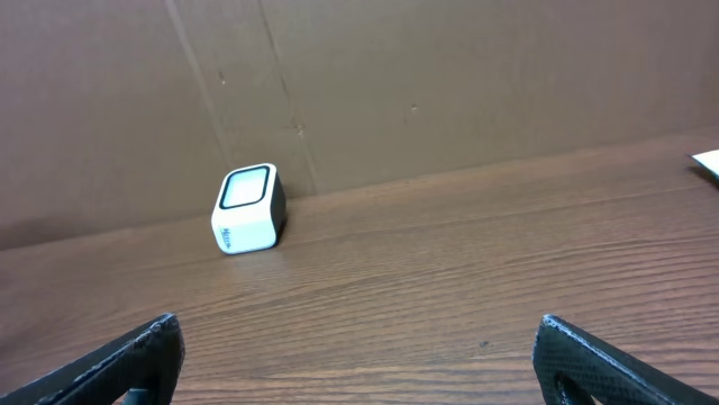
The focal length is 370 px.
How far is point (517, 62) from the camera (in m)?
0.542
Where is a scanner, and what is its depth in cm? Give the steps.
Location: (248, 210)
Opposite edges: (212, 215), (286, 202)
Span in the image = √((286 − 212)² + (215 − 202)²) = 75 px
True span ≈ 11.0 cm
Depth = focal length × true span / span in the image = 370 × 11.0 / 75 = 54.3 cm
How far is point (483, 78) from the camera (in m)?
0.556
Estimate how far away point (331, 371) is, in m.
0.312
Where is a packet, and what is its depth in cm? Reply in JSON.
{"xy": [709, 163], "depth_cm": 42.7}
